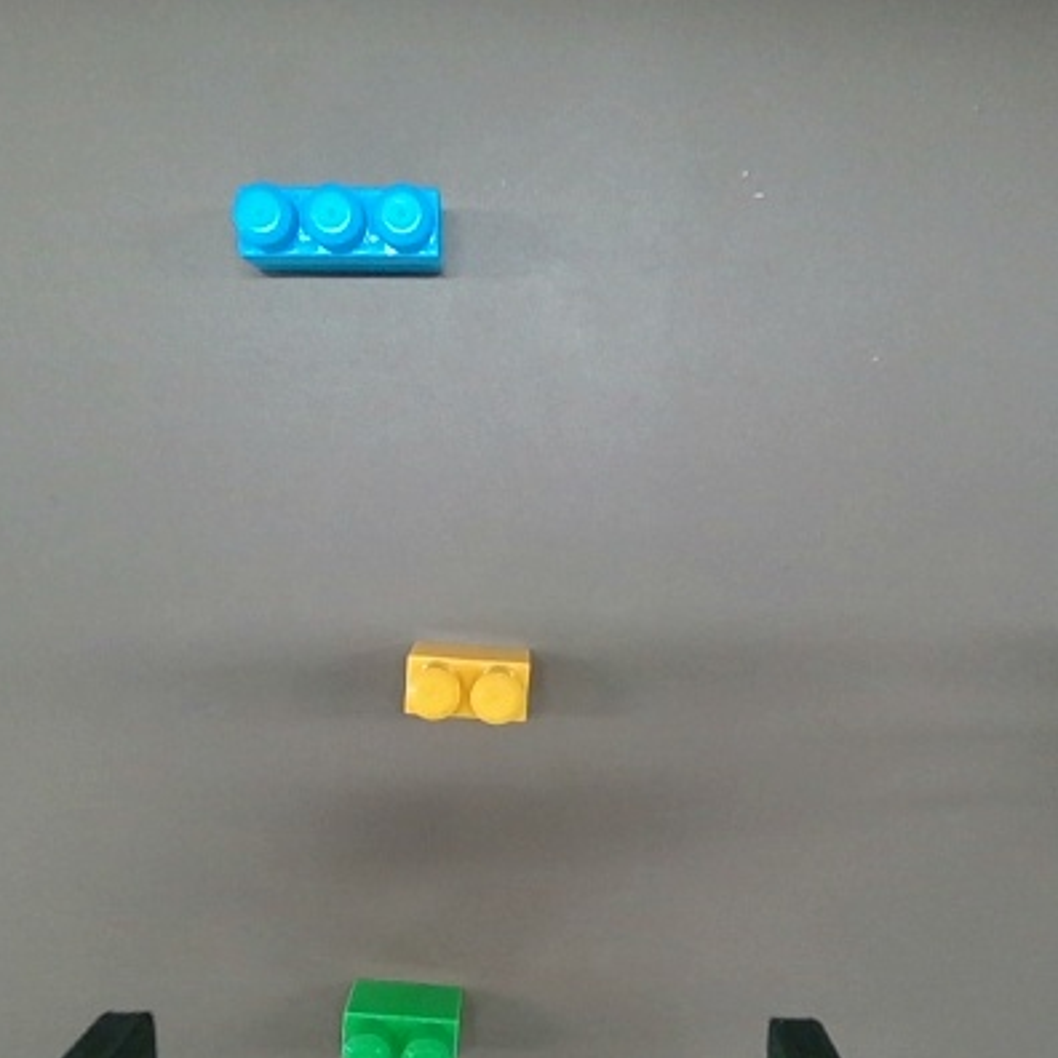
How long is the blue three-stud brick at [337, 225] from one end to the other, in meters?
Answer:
0.093 meters
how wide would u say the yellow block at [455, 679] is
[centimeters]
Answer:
3.6 centimeters
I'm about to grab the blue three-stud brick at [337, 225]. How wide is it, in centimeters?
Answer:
3.9 centimeters
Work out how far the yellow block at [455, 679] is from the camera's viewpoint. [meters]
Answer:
0.520 meters
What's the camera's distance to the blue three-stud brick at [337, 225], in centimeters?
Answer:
47.6 centimeters
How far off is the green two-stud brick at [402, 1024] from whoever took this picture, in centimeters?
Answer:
56.5 centimeters
